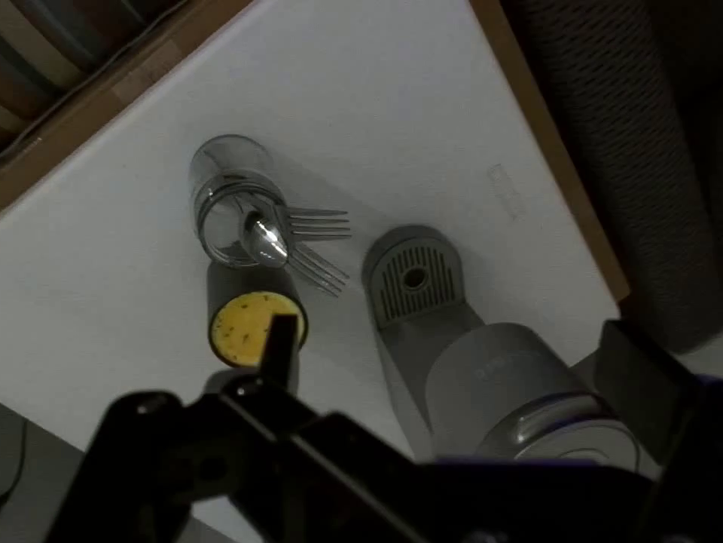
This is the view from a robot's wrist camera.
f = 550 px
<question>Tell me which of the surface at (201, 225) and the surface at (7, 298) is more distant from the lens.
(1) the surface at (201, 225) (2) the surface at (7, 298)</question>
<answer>(2)</answer>
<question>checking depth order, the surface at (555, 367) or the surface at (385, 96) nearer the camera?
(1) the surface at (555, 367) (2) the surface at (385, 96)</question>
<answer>(1)</answer>
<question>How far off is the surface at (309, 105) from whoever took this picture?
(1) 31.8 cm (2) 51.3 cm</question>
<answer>(2)</answer>
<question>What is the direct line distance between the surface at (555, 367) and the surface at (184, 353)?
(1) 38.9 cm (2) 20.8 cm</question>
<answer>(1)</answer>
